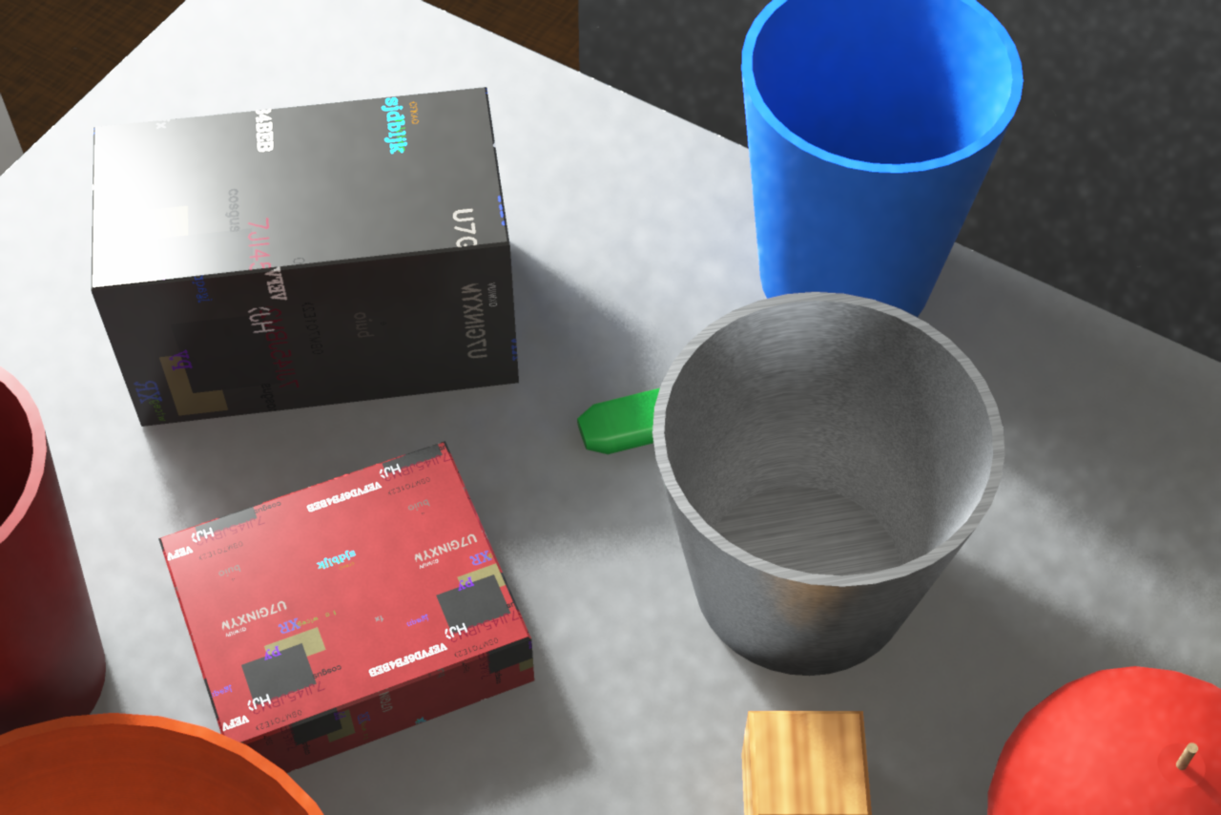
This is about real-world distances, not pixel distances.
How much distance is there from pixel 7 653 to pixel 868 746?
9.16 inches

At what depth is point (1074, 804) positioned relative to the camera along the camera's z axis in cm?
44.4

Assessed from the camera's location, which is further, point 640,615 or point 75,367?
point 75,367

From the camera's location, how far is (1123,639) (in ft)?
1.774

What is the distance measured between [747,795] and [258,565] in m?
0.150

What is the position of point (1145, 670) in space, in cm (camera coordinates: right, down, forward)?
(13.5, 6.6, 46.9)

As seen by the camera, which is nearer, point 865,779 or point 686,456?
point 865,779

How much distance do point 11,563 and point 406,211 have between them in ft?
0.525

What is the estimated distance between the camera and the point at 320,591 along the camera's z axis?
51.7cm

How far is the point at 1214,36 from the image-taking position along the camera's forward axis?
80.8cm

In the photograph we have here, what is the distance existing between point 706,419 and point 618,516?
2.20 inches

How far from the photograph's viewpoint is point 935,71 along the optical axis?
0.572 metres

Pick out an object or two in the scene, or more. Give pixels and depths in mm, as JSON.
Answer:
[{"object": "box", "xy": [348, 610], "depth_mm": 514}]

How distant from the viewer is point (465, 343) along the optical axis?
0.568 meters

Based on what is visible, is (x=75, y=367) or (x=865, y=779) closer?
(x=865, y=779)

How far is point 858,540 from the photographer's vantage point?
55.4cm

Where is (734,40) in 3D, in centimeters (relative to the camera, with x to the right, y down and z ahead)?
(6.5, -19.3, 97.8)

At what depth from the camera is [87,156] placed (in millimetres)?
644
